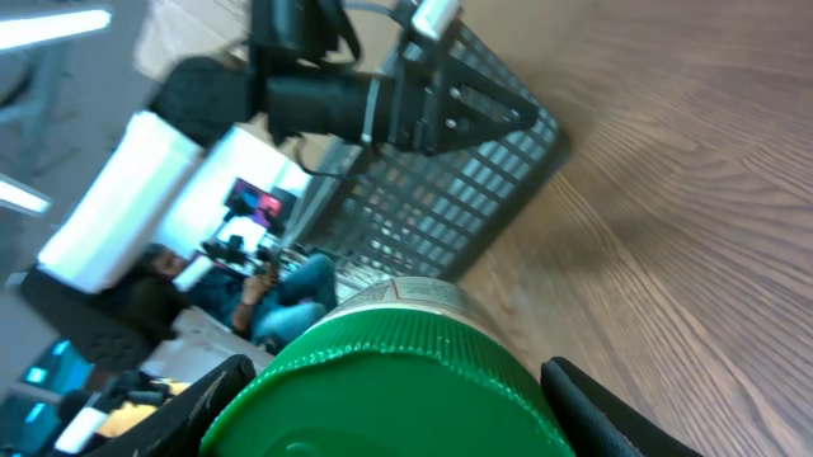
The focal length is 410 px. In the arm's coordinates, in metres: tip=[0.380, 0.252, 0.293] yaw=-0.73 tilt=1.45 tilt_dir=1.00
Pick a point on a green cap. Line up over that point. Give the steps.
Green cap: pixel (394, 382)
Spot straight below the gripper: below the image
Offset right in the image ≈ 0.019 m
Offset up in the image ≈ -0.018 m, ignoring height (the point only appears above the landing spot because of the viewpoint)
Image right, in the arm's axes = (cos(yaw), sin(yaw)) = (cos(-0.73), sin(-0.73)) = (0.745, -0.667)
Image up, in the arm's axes = (-sin(yaw), cos(yaw)) = (0.667, 0.745)
Move = offset right * image right + offset up * image up = 0.019 * (0.745, -0.667) + (-0.018) * (0.667, 0.745) = (0.002, -0.026) m
Target = tip + move = (0.380, 0.252) + (0.002, -0.026) = (0.382, 0.226) m
Length of the move = sqrt(0.002^2 + (-0.026)^2) = 0.026 m
Lined up already (within 0.02 m)? 0.026 >= 0.02, so no
